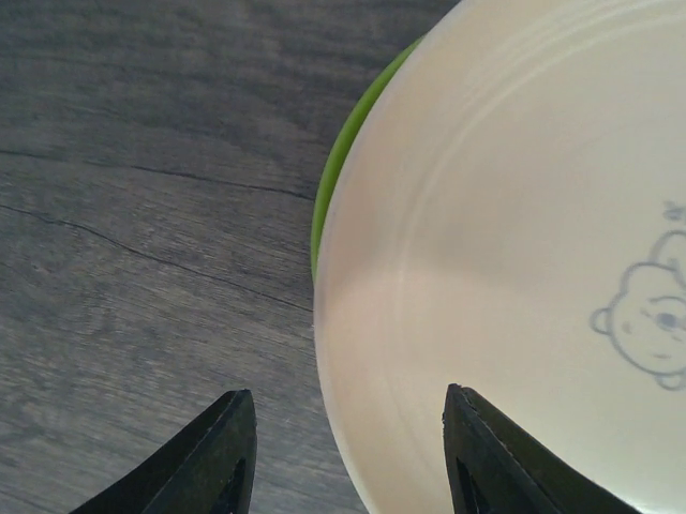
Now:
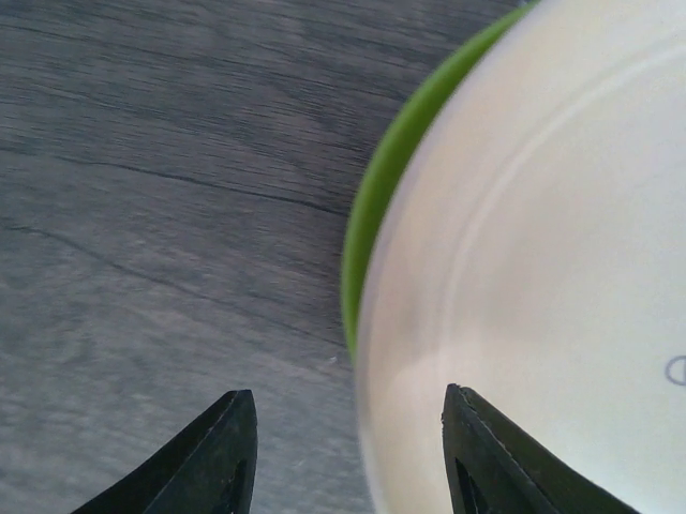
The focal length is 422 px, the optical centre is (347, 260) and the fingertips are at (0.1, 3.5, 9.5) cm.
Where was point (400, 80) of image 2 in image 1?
[361, 84]
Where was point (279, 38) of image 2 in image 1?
[260, 54]
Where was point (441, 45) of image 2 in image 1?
[393, 53]
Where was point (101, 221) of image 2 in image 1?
[118, 213]
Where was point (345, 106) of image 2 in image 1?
[316, 108]
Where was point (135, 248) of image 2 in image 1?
[147, 235]
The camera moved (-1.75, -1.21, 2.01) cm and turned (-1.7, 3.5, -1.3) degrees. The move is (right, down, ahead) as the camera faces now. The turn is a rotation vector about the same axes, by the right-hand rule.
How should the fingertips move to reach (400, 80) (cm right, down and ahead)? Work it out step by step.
Same point in image 1: (361, 84)
Lens distortion: small
Corrected for the turn = (361, 84) rotated by (1.7, -3.5, 1.3) degrees = (339, 69)
Parallax in x = 339 − 400 = -61 px
Pixels from centre = 339 − 347 = -8 px
Depth = (focal length × move right − pixels from centre × move ahead) ÷ parallax = (422 × (-1.75) − (-8) × 2.01) ÷ (-61) = (-738.5 − (-16.08)) ÷ (-61) = -722.42 ÷ (-61) = 11.8 cm
Right of the camera = (x − centre x) × depth ÷ focal length = (400 − 347) × 11.8 ÷ 422 = 1.5 cm
Down from the camera = (y − centre y) × depth ÷ focal length = (80 − 260) × 11.8 ÷ 422 = -5.0 cm
Offset = (right, down, depth) − fingertips = (1.5, -5.0, 11.8) − (0.1, 3.5, 9.5) = (1.4, -8.5, 2.3) cm
Would the fingertips close on that exact spot? no
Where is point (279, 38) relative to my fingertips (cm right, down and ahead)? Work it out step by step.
Same point in image 1: (260, 54)
Lens distortion: small
Corrected for the turn = (260, 54) rotated by (1.7, -3.5, 1.3) degrees = (236, 33)
Parallax in x = 236 − 279 = -43 px
Pixels from centre = 236 − 347 = -111 px
Depth = (focal length × move right − pixels from centre × move ahead) ÷ parallax = (422 × (-1.75) − (-111) × 2.01) ÷ (-43) = (-738.5 − (-223.11)) ÷ (-43) = -515.39 ÷ (-43) = 12.0 cm
Right of the camera = (x − centre x) × depth ÷ focal length = (279 − 347) × 12.0 ÷ 422 = -1.9 cm
Down from the camera = (y − centre y) × depth ÷ focal length = (38 − 260) × 12.0 ÷ 422 = -6.3 cm
Offset = (right, down, depth) − fingertips = (-1.9, -6.3, 12.0) − (0.1, 3.5, 9.5) = (-2.0, -9.8, 2.5) cm
Would the fingertips close on that exact spot? no
